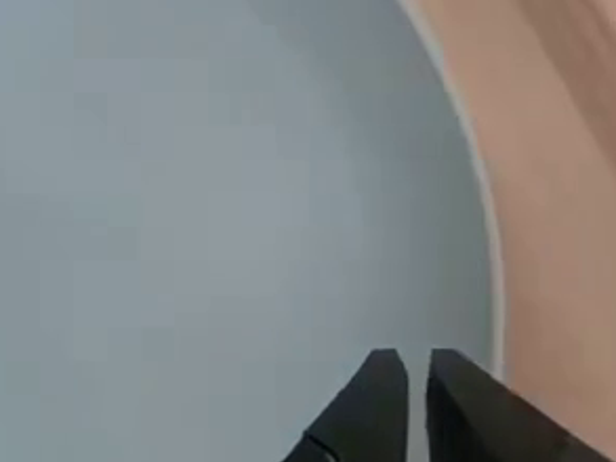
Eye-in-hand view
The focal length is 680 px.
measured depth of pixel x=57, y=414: 17.8 cm
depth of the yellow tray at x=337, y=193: no yellow tray in this image
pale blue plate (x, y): x=19, y=206
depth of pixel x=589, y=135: 16.7 cm
